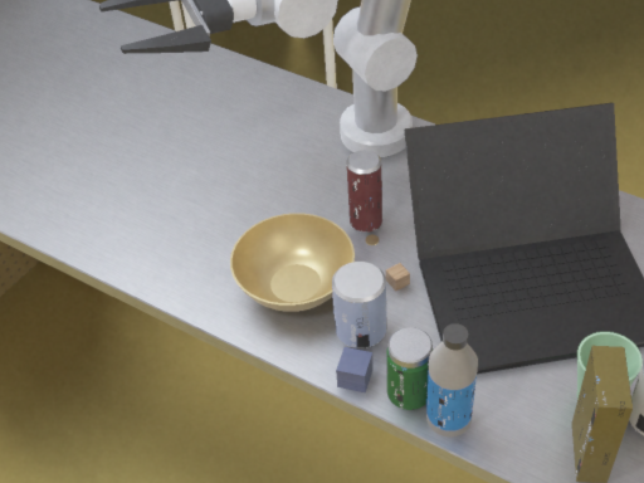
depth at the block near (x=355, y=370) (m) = 1.23
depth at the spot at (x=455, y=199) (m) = 1.38
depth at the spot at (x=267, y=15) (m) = 1.32
